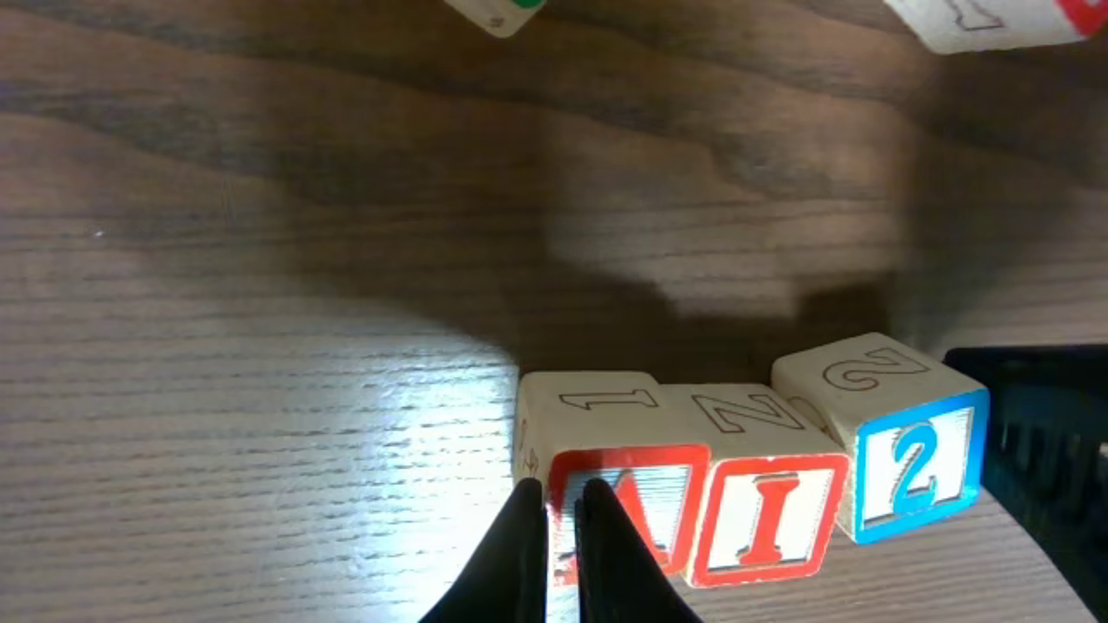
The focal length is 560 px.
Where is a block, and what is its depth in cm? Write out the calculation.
Pixel: (902, 409)
Edges: (855, 338), (941, 516)
Apparent size = √((941 − 855)² + (516 − 338)²) = 198 px
Actual size ≈ 4.0 cm
Distance = focal length × actual size ÷ apparent size = 560 × 4.0 ÷ 198 = 11.3 cm
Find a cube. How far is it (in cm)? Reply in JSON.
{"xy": [601, 430], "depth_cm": 10.0}
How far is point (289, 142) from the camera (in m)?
0.096
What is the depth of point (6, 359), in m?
0.098
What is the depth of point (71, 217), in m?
0.093
